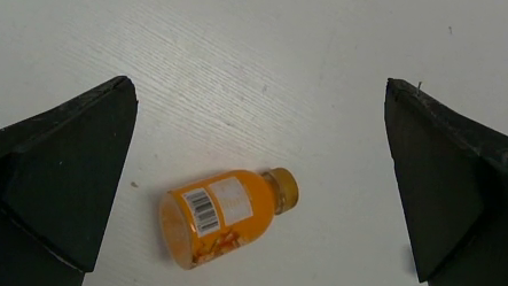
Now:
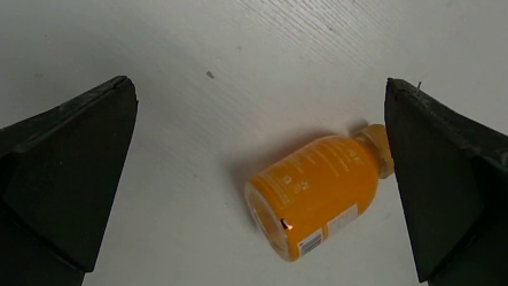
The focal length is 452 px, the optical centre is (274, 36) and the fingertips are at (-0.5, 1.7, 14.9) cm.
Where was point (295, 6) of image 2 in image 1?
[195, 112]
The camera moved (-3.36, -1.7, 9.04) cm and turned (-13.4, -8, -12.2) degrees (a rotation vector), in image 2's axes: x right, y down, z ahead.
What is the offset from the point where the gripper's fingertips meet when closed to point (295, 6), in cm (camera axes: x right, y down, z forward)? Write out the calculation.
Same point in image 1: (195, 112)
Lens distortion: small
Without the rotation = (195, 112) rotated by (13.4, 8, 12.2) degrees = (256, -6)
Shift in x = 256 - 295 = -39 px
Pixels from centre = 256 - 274 = -18 px
Depth = (focal length * move right - pixels from centre * move ahead) / shift = (452 * (-3.36) - (-18) * 9.04) / (-39) = (-1518.72 - (-162.72)) / (-39) = -1356 / (-39) = 34.8 cm
Right of the camera = (x - centre x) * depth / focal length = (295 - 274) * 34.8 / 452 = 1.6 cm
Down from the camera = (y - centre y) * depth / focal length = (6 - 36) * 34.8 / 452 = -2.3 cm
From the fingertips = (right, down, depth) - fingertips = (1.6, -2.3, 34.8) - (-0.5, 1.7, 14.9) = (2.1, -4.0, 19.9) cm
Between the fingers? no
